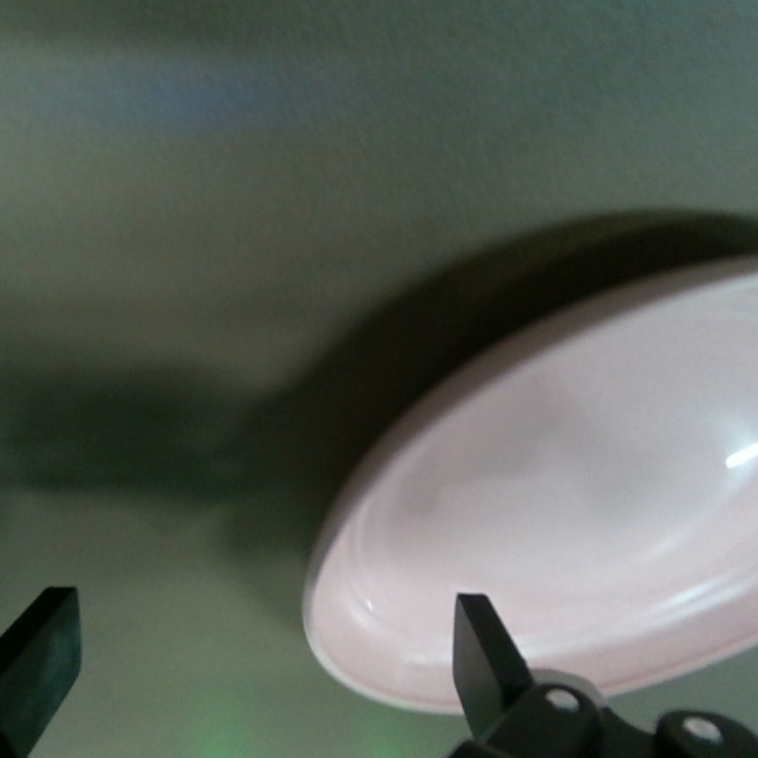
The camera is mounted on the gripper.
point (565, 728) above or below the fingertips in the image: below
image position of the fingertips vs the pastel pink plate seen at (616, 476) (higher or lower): lower
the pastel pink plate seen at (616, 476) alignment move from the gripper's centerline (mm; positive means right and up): 102, 33
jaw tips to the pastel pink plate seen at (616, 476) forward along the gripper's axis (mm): 28
